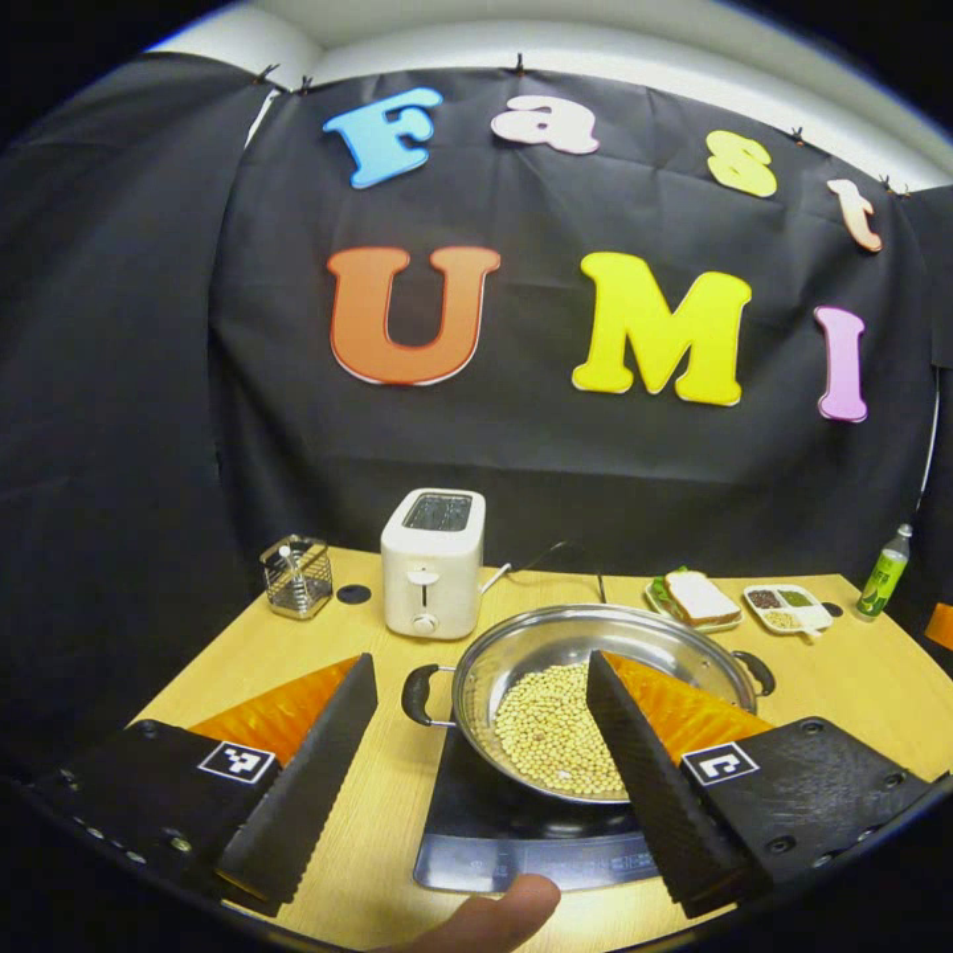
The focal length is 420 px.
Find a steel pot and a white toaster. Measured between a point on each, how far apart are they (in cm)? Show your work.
Steel pot: at (547, 637), depth: about 38.6 cm
White toaster: at (436, 527), depth: about 51.2 cm
Offset across the image: about 16.4 cm
Depth offset = 51.2 - 38.6 = 12.6 cm
Straight-line distance = sqrt(offset across the image^2 + depth offset^2) = sqrt(16.4^2 + 12.6^2) = 20.7 cm
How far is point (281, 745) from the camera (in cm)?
7.5
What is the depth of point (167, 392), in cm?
54.6
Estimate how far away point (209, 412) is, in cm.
64.3
